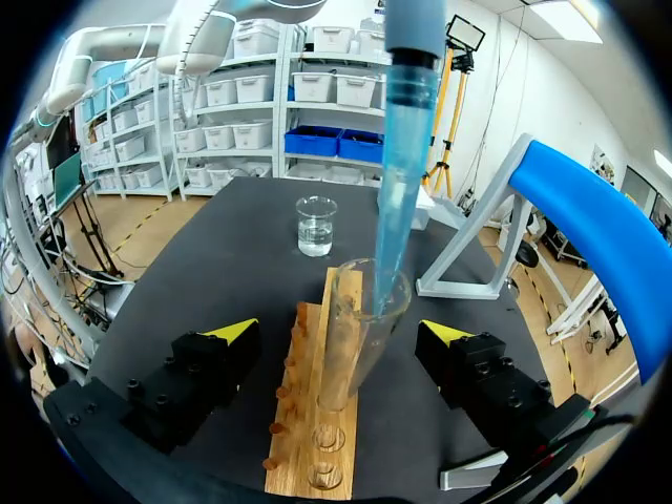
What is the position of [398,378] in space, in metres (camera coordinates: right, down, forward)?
(0.067, 0.154, 0.216)

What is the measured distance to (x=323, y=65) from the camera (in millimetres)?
1526

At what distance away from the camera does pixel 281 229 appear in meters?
0.43

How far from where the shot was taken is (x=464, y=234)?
0.26 m

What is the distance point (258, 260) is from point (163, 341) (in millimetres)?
205

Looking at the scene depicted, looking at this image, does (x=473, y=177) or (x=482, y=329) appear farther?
(x=473, y=177)

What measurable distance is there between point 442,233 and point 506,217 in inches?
95.13

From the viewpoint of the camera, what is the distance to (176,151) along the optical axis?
5.388 ft

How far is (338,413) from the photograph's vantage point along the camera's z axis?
4.67 inches

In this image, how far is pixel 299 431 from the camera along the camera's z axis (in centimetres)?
14.9

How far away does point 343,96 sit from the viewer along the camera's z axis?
1.31m

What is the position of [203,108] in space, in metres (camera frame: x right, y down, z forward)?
(-1.219, -1.209, 1.405)

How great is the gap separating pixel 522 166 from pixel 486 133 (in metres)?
2.34

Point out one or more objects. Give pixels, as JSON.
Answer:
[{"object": "rack", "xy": [313, 446]}, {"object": "test tube", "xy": [350, 341]}]

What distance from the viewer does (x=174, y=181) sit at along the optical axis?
2.01 m

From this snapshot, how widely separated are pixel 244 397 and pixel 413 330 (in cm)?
22.6

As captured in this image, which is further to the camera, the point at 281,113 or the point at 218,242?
the point at 281,113

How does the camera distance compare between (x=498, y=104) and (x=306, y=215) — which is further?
(x=498, y=104)
